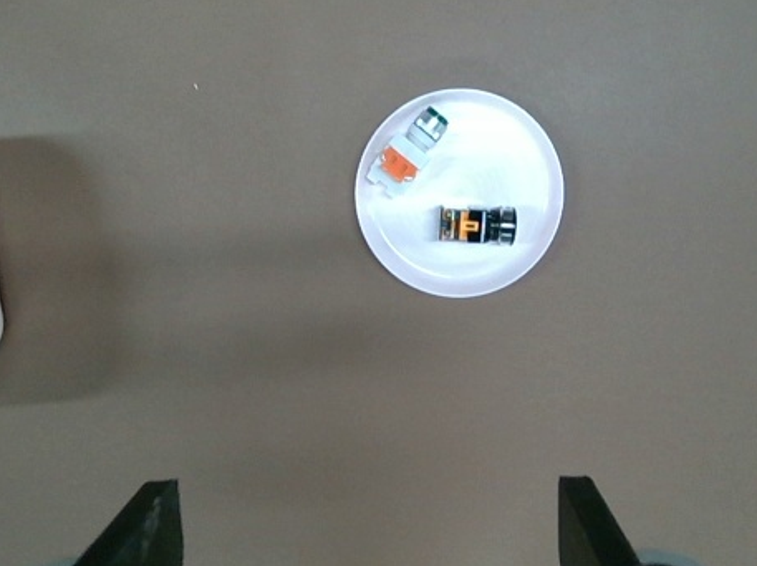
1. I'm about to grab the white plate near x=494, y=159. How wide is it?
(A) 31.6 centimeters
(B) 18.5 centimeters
B
